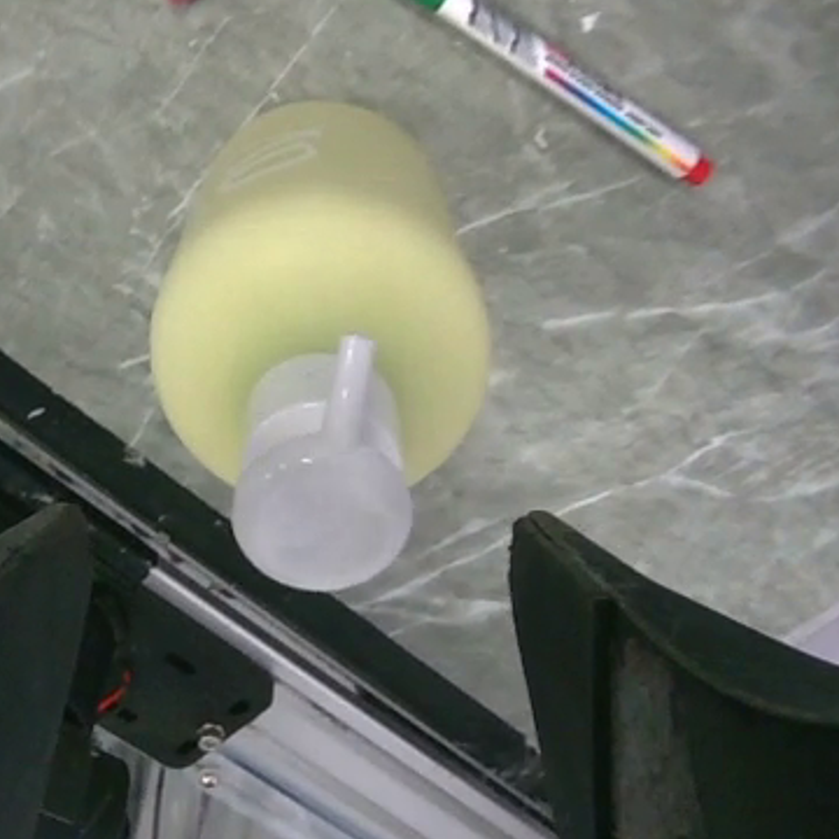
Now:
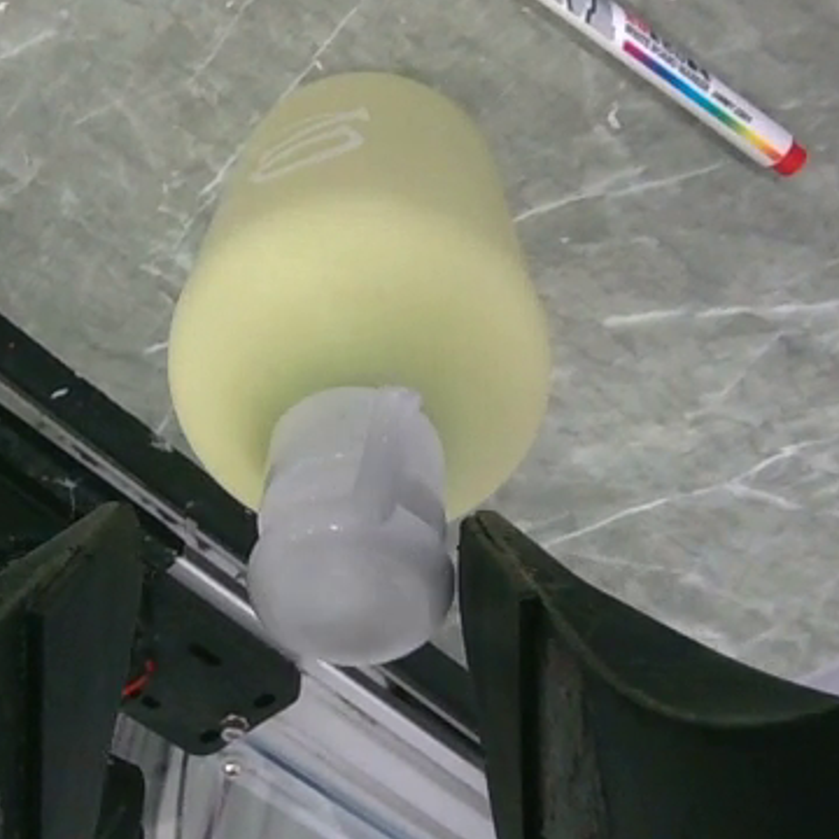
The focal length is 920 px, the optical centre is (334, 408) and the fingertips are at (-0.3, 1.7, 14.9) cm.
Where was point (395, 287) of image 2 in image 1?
[351, 270]
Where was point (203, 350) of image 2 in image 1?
[183, 332]
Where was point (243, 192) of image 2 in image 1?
[211, 201]
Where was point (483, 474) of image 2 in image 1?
[434, 442]
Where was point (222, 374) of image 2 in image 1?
[201, 351]
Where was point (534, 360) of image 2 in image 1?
[478, 338]
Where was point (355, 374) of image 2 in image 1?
[320, 344]
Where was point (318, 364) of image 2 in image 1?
[286, 338]
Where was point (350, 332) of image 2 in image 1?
[314, 309]
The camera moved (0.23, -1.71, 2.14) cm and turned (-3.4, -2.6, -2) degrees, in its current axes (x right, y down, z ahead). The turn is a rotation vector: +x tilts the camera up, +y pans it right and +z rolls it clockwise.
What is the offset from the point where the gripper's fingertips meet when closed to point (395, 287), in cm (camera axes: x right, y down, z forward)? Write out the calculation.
In image 1: (351, 270)
Lens distortion: small
With the camera's turn undone = (351, 270) rotated by (3.4, 2.6, 2) degrees = (399, 215)
Disparity in y = 215 - 287 = -72 px
Pixels from centre = 215 - 408 = -193 px
Depth = (focal length * move down - pixels from centre * move ahead) / disparity = (920 * (-1.71) - (-193) * 2.14) / (-72) = (-1573.2 - (-413.02)) / (-72) = -1160.18 / (-72) = 16.1 cm
Right of the camera = (x - centre x) * depth / focal length = (395 - 334) * 16.1 / 920 = 1.1 cm
Down from the camera = (y - centre y) * depth / focal length = (287 - 408) * 16.1 / 920 = -2.1 cm
Offset = (right, down, depth) - fingertips = (1.1, -2.1, 16.1) - (-0.3, 1.7, 14.9) = (1.4, -3.8, 1.2) cm
Is that point where the fingertips would close? no
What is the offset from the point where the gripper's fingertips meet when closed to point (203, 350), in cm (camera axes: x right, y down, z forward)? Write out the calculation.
In image 1: (183, 332)
Lens distortion: small
With the camera's turn undone = (183, 332) rotated by (3.4, 2.6, 2) degrees = (228, 273)
Disparity in y = 273 - 350 = -77 px
Pixels from centre = 273 - 408 = -135 px
Depth = (focal length * move down - pixels from centre * move ahead) / disparity = (920 * (-1.71) - (-135) * 2.14) / (-77) = (-1573.2 - (-288.9)) / (-77) = -1284.3 / (-77) = 16.7 cm
Right of the camera = (x - centre x) * depth / focal length = (203 - 334) * 16.7 / 920 = -2.4 cm
Down from the camera = (y - centre y) * depth / focal length = (350 - 408) * 16.7 / 920 = -1.1 cm
Offset = (right, down, depth) - fingertips = (-2.4, -1.1, 16.7) - (-0.3, 1.7, 14.9) = (-2.1, -2.8, 1.8) cm
Is that point where the fingertips would close? no
